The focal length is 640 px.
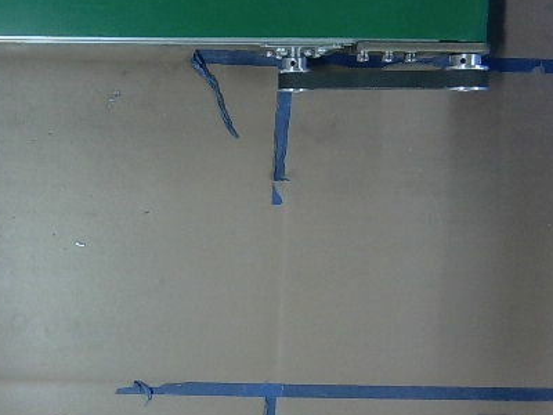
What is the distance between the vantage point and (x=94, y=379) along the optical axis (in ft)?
1.53

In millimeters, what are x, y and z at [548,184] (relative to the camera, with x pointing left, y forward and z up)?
(-196, 480, 17)

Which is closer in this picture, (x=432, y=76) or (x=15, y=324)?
(x=432, y=76)

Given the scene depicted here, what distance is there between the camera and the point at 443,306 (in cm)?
48.4

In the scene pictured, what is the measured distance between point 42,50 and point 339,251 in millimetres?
253

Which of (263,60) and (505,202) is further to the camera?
(505,202)

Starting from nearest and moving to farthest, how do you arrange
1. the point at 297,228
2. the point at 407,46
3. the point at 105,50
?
the point at 407,46, the point at 105,50, the point at 297,228

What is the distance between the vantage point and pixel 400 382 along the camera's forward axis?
0.49m

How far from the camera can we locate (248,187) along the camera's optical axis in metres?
0.46

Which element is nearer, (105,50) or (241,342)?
(105,50)

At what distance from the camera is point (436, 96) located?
0.46m

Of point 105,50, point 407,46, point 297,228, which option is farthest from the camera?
point 297,228

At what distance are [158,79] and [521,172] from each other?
0.880ft

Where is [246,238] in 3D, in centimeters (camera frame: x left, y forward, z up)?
(2.2, 46.4, -2.2)

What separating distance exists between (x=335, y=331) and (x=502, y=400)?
0.455 ft

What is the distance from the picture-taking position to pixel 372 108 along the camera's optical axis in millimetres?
461

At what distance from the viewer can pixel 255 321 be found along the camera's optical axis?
0.47m

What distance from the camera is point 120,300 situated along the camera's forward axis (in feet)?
1.51

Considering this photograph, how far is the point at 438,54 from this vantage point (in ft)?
1.27

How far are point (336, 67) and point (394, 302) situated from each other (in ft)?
0.60

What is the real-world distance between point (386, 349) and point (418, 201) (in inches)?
4.41

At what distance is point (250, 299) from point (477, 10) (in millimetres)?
243

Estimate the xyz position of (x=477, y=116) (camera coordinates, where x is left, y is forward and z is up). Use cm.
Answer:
(-14.2, 46.9, 6.4)
